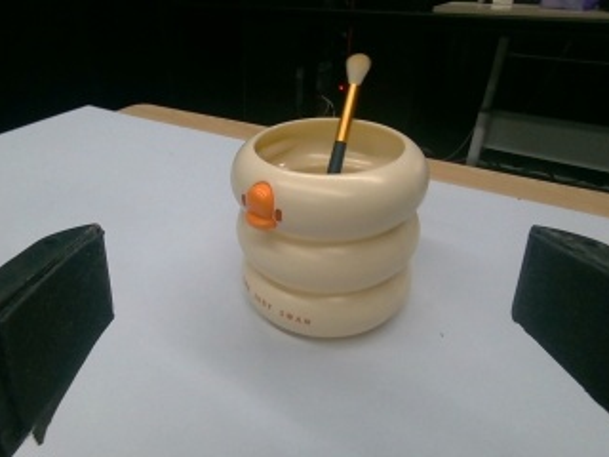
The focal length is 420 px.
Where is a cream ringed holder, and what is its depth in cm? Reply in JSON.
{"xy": [330, 237], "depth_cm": 18.9}
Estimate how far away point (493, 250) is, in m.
0.297
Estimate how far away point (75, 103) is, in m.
1.358
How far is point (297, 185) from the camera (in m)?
0.182
